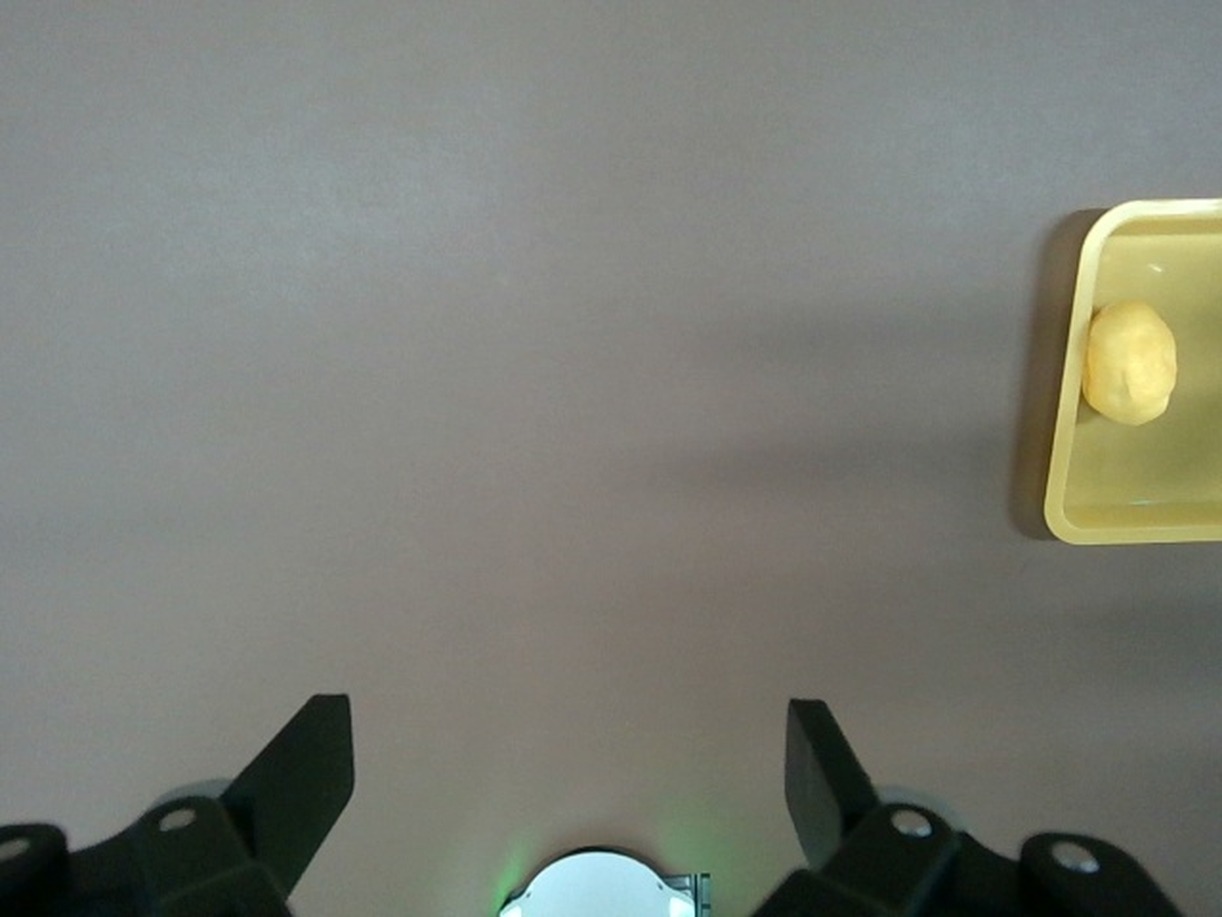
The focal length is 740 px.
The estimate for the length of the potato is 91 mm.
From the lens, the potato is about 536 mm away.
